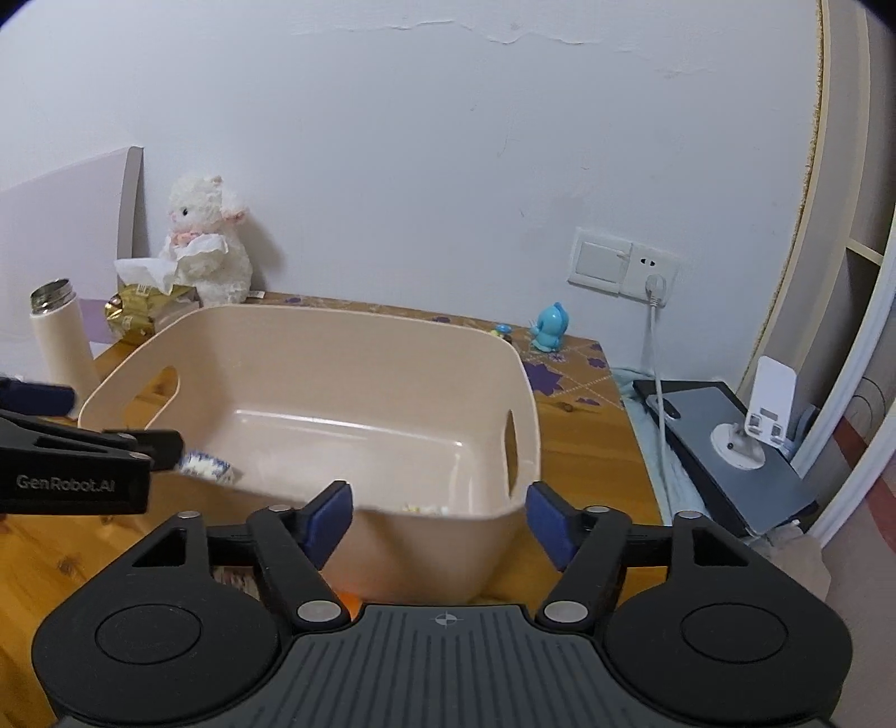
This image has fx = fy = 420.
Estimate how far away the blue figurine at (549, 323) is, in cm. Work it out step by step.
Actual size ≈ 7.5 cm
Opposite edges: (540, 350), (557, 302)
Size in pixels = √((557 - 540)² + (350 - 302)²) = 51 px
Distance = focal length · actual size / size in pixels = 420 · 7.5 / 51 = 61.8 cm
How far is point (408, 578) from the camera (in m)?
0.224
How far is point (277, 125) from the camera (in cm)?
52.2
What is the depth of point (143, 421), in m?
0.374
